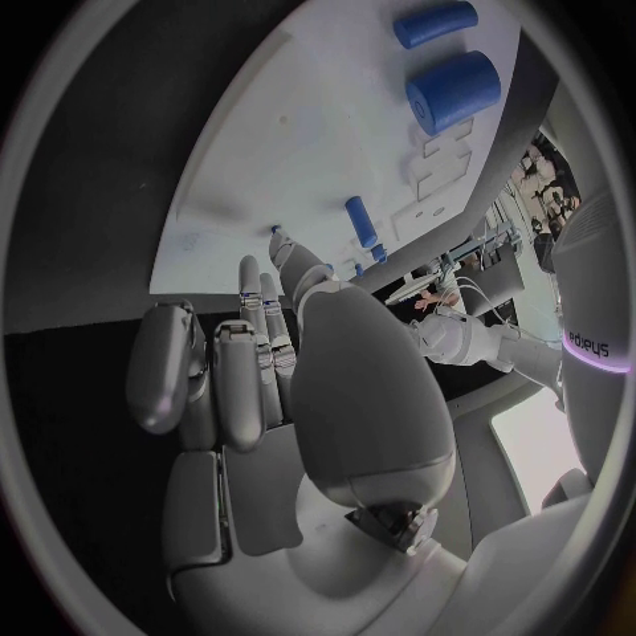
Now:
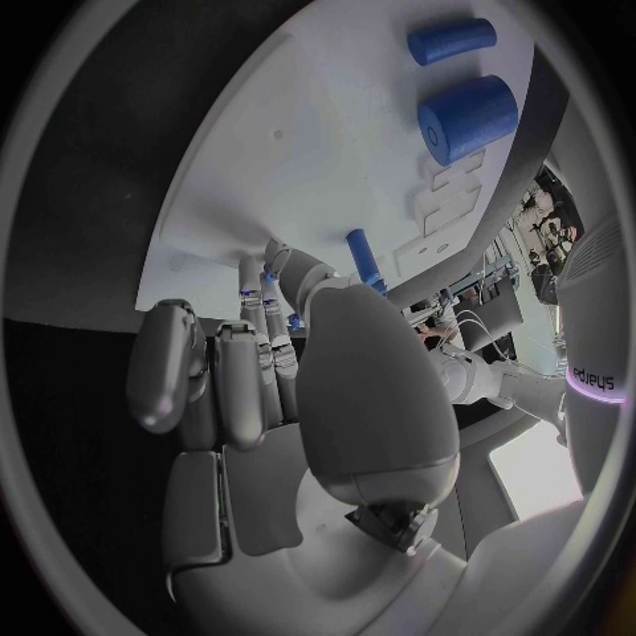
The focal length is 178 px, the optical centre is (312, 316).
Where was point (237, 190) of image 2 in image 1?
[247, 169]
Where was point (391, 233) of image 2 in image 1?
[387, 199]
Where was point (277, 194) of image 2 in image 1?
[282, 170]
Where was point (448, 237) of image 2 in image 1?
[444, 201]
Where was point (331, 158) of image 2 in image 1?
[329, 135]
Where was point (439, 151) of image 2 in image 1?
[426, 122]
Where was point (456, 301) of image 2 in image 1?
[457, 266]
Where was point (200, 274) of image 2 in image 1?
[211, 251]
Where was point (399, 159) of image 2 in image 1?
[391, 131]
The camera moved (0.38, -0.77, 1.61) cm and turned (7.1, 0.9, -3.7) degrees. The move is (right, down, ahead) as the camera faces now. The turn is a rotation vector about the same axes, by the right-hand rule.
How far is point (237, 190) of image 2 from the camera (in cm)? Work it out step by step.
Same point in image 1: (247, 169)
Lens distortion: too large to triangulate
Estimated depth ~ 8.7 cm
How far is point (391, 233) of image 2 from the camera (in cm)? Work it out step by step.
Same point in image 1: (387, 199)
Lens distortion: too large to triangulate
Estimated depth ~ 18.4 cm
